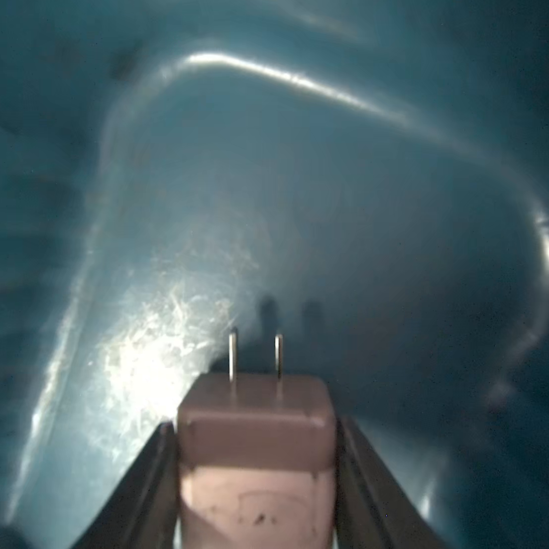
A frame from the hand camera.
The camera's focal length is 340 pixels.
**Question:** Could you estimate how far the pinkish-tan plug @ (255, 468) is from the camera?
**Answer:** 77 mm

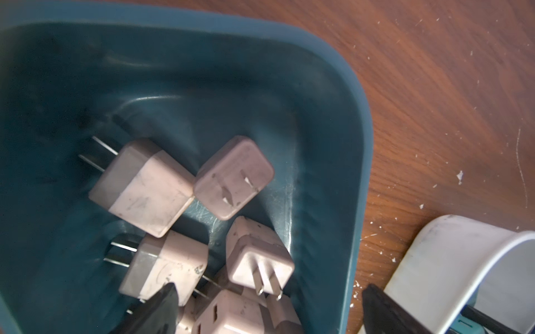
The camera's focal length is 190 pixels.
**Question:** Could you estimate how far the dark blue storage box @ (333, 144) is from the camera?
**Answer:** 110 mm

